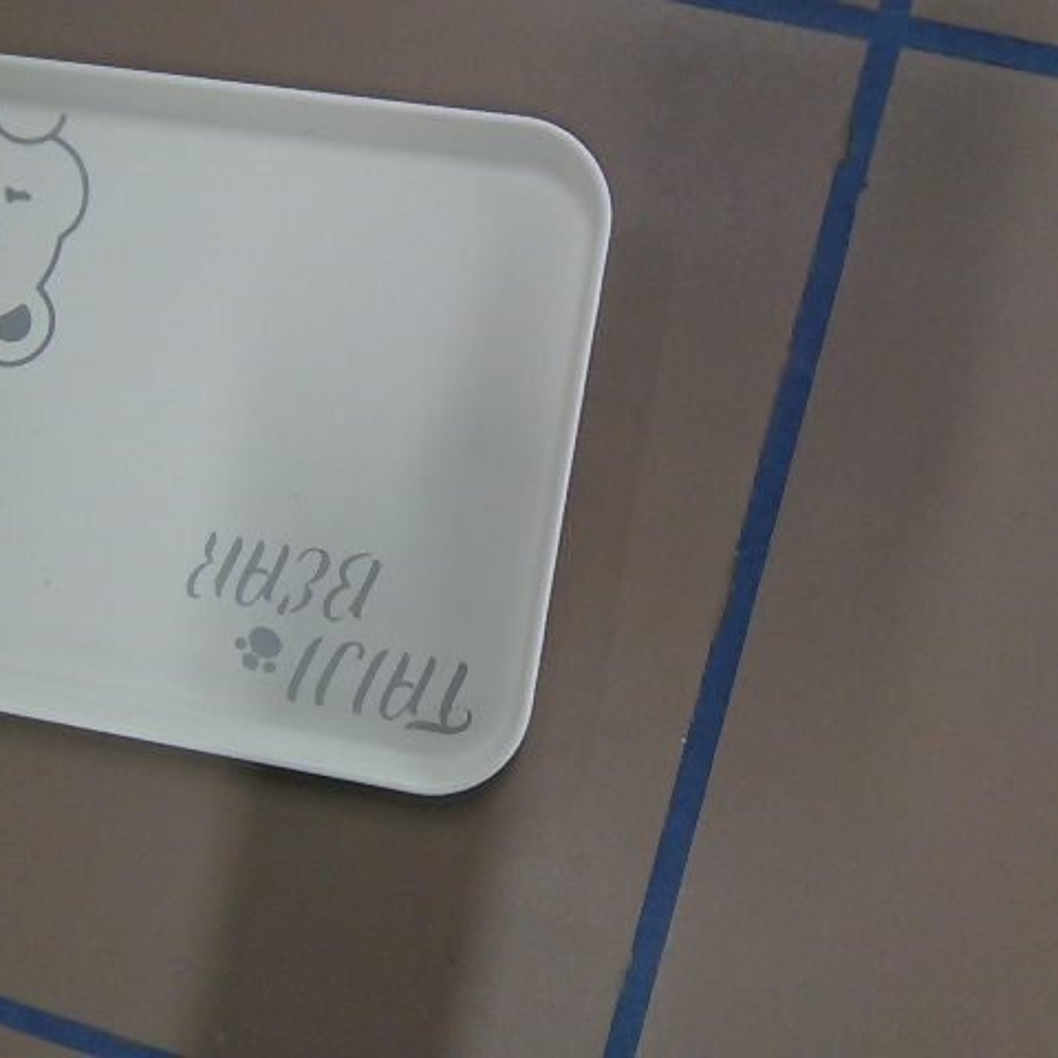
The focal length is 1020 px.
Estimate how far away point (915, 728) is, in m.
0.328
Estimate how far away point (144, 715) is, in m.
0.351
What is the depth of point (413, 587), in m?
0.345
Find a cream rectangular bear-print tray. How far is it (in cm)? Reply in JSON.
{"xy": [184, 380], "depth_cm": 35.3}
